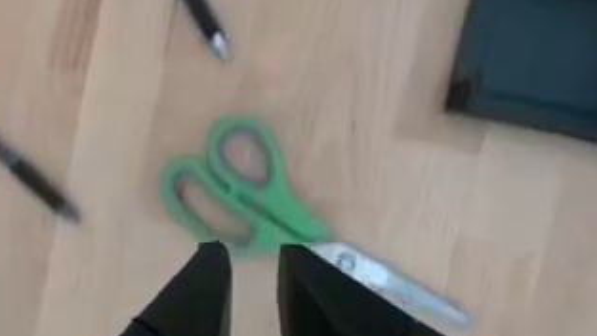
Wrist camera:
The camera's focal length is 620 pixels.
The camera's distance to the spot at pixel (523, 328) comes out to 14.7 inches.
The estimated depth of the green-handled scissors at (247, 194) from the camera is 14.4 inches.
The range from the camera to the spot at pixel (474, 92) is 12.9 inches.
